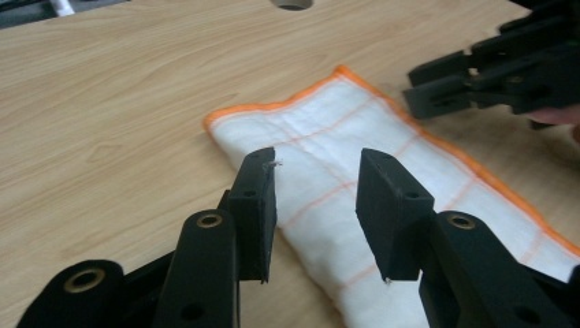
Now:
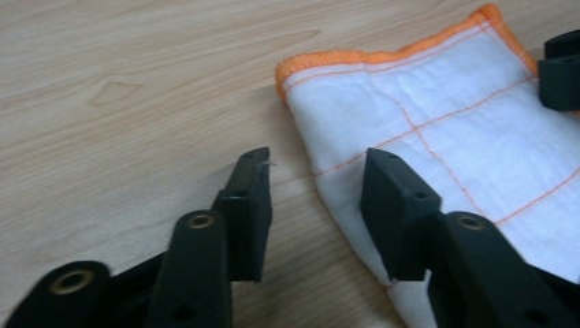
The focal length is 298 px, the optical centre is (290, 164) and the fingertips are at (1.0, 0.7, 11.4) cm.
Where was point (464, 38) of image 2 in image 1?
[328, 86]
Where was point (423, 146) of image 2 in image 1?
[306, 156]
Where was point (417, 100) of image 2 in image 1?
[295, 126]
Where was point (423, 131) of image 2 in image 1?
[301, 145]
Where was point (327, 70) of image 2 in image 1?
[236, 118]
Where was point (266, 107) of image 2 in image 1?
[203, 146]
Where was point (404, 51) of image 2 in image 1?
[289, 99]
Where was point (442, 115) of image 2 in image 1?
[311, 133]
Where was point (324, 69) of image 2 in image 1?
[231, 115]
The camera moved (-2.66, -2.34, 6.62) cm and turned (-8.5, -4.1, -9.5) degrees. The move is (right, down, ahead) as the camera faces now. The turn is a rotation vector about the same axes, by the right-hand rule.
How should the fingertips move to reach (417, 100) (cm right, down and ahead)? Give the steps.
Same point in image 1: (295, 126)
Lens distortion: small
With the camera's turn undone = (295, 126) rotated by (8.5, 4.1, 9.5) degrees = (327, 83)
Shift in x = 327 - 417 = -90 px
Pixels from centre = 327 - 290 = 37 px
Depth = (focal length * move right - pixels from centre * move ahead) / shift = (298 * (-2.66) - 37 * 6.62) / (-90) = (-792.68 - 244.94) / (-90) = -1037.62 / (-90) = 11.5 cm
Right of the camera = (x - centre x) * depth / focal length = (417 - 290) * 11.5 / 298 = 4.9 cm
Down from the camera = (y - centre y) * depth / focal length = (100 - 164) * 11.5 / 298 = -2.5 cm
From the fingertips = (right, down, depth) - fingertips = (4.9, -2.5, 11.5) - (1.0, 0.7, 11.4) = (3.9, -3.2, 0.1) cm
If I closed now, would that point be between the fingertips? no
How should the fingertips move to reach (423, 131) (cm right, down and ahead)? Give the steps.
Same point in image 1: (301, 145)
Lens distortion: small
With the camera's turn undone = (301, 145) rotated by (8.5, 4.1, 9.5) degrees = (330, 104)
Shift in x = 330 - 423 = -93 px
Pixels from centre = 330 - 290 = 40 px
Depth = (focal length * move right - pixels from centre * move ahead) / shift = (298 * (-2.66) - 40 * 6.62) / (-93) = (-792.68 - 264.8) / (-93) = -1057.48 / (-93) = 11.4 cm
Right of the camera = (x - centre x) * depth / focal length = (423 - 290) * 11.4 / 298 = 5.1 cm
Down from the camera = (y - centre y) * depth / focal length = (131 - 164) * 11.4 / 298 = -1.3 cm
From the fingertips = (right, down, depth) - fingertips = (5.1, -1.3, 11.4) - (1.0, 0.7, 11.4) = (4.1, -2.0, 0.0) cm
If I closed now, would that point be between the fingertips? no
